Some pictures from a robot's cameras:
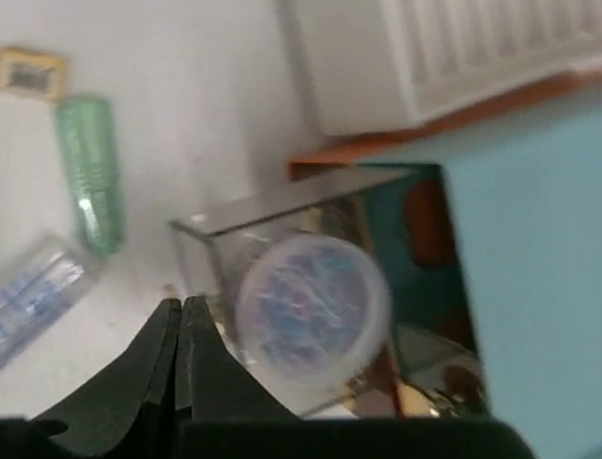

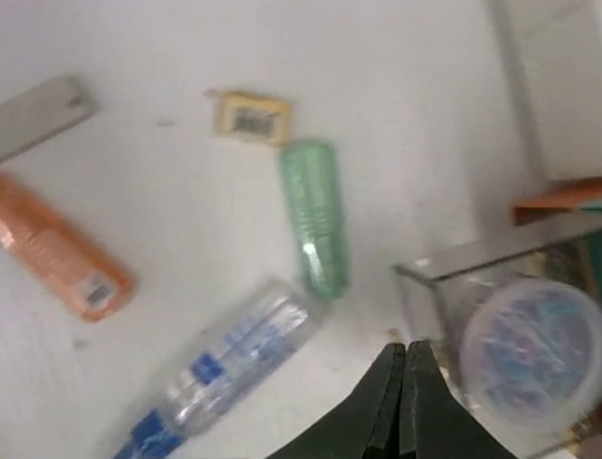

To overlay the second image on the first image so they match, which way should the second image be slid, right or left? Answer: left
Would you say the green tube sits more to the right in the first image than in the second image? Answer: no
